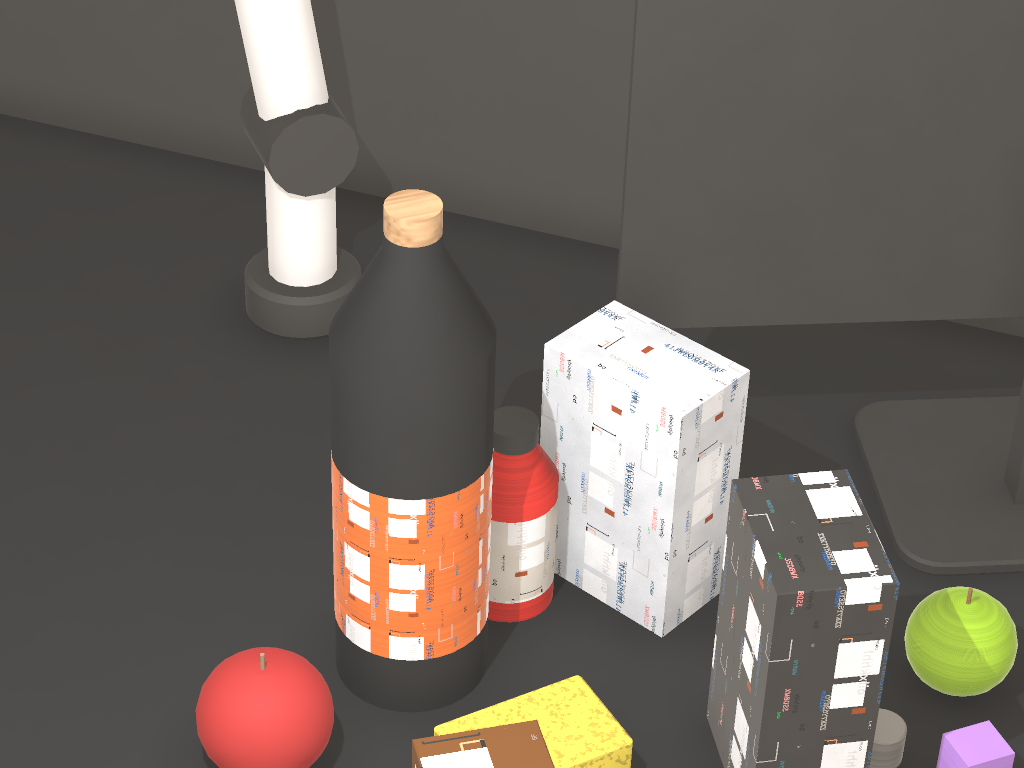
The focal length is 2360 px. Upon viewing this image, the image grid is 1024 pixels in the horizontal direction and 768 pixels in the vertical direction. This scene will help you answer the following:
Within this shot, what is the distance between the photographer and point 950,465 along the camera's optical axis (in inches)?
59.80

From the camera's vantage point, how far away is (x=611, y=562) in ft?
4.574

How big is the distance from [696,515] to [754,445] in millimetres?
198

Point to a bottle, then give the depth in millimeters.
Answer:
(412, 469), 1233 millimeters

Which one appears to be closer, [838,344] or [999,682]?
[999,682]

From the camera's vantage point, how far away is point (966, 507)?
1.485 metres

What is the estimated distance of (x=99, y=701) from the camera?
1.337 meters

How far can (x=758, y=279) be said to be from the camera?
4.590 feet

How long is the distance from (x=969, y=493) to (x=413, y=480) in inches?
16.91

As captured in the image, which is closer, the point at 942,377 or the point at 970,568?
the point at 970,568

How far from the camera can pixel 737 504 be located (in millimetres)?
1230

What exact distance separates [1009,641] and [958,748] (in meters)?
0.087

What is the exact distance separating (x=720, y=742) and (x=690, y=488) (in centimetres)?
14.4

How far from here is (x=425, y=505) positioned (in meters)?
1.249

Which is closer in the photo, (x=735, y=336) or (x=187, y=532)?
(x=187, y=532)

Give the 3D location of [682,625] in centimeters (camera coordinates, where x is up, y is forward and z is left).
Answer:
(-14.4, 140.3, -10.2)

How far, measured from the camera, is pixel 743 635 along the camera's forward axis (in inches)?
48.81

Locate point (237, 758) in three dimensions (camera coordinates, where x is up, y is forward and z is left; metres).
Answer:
(-0.199, 1.253, 0.146)
